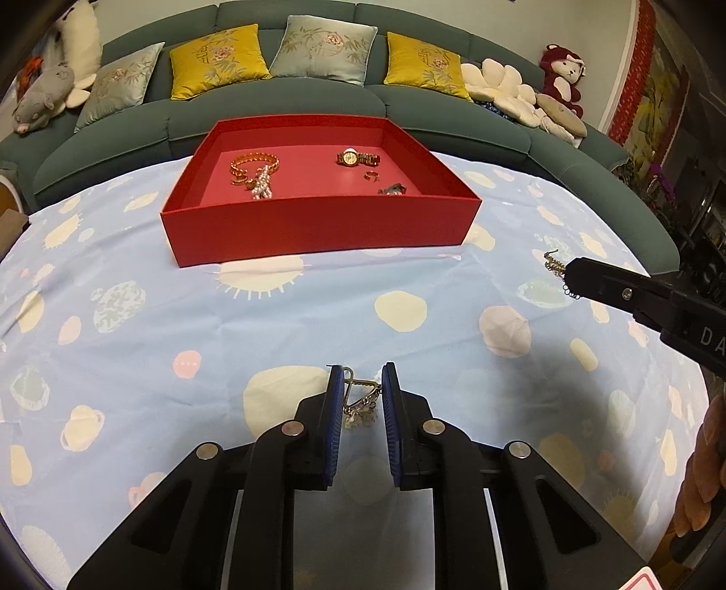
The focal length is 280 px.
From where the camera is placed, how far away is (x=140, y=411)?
0.109m

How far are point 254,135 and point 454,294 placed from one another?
1.062ft

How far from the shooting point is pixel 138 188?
0.791ft

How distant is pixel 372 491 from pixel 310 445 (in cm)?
6.1

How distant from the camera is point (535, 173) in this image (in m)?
0.938

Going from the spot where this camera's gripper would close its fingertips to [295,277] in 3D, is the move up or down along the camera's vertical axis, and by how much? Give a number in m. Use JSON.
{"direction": "up", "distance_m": 0.053}

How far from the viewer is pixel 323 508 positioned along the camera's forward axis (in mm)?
102

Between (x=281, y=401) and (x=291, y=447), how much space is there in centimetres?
6.5

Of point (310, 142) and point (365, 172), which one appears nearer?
point (365, 172)

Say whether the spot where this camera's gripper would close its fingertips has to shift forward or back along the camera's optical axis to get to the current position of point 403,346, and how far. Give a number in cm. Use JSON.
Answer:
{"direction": "forward", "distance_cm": 3.4}

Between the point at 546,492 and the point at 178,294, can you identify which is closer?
the point at 546,492

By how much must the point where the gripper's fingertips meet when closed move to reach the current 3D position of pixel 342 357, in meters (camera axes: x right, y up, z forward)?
(-0.012, 0.006, 0.023)

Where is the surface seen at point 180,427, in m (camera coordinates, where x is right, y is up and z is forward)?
(-0.094, -0.063, 0.111)

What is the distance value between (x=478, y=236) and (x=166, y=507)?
292 mm

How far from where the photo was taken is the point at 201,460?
0.060 meters

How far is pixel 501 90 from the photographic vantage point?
3.490 ft

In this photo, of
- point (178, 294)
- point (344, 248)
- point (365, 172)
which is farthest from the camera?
point (365, 172)

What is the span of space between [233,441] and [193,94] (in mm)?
1206

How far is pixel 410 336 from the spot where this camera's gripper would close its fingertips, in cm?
5.1

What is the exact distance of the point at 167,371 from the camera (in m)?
0.128

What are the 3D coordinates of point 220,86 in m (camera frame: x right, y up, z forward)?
(-0.557, 0.846, 0.733)

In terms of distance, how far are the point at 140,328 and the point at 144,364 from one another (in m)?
0.028

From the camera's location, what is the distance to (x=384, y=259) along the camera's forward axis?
20.9 cm

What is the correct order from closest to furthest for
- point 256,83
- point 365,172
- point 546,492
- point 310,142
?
point 546,492 → point 365,172 → point 310,142 → point 256,83

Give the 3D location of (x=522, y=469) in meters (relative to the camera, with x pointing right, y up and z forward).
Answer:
(0.041, -0.043, 0.055)

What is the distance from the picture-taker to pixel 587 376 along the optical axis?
6.55 inches

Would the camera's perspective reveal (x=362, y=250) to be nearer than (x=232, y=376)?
No
